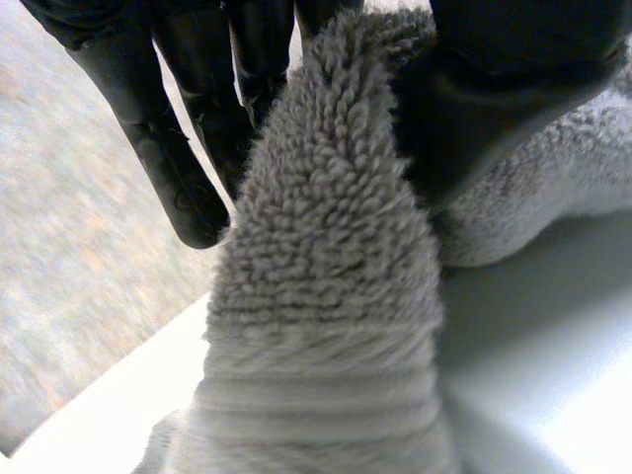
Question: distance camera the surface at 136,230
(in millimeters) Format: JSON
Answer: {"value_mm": 592}

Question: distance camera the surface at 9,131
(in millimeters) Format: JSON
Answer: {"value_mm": 522}

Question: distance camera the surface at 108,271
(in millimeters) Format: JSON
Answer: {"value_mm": 581}

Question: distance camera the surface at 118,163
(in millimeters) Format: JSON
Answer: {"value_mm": 574}

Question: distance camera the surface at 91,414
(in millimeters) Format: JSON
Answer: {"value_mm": 493}

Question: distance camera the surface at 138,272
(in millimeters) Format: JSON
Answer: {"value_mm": 598}

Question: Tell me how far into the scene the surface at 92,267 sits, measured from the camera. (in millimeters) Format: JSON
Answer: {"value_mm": 573}

